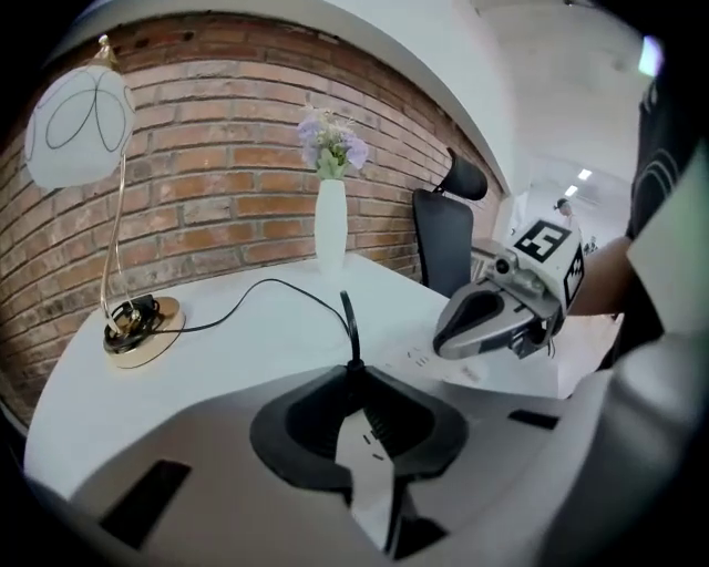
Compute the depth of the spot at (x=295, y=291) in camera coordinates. It's roughly 31.8 cm from the lens.
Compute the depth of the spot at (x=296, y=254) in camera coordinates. It's roughly 46.7 cm from the lens.
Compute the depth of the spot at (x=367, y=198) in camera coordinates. It's roughly 53.7 cm from the lens.
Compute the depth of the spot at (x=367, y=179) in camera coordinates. It's roughly 50.6 cm from the lens.
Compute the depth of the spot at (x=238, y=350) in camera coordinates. It's roughly 18.1 cm from the lens.
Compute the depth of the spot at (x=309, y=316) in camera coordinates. It's roughly 25.8 cm from the lens.
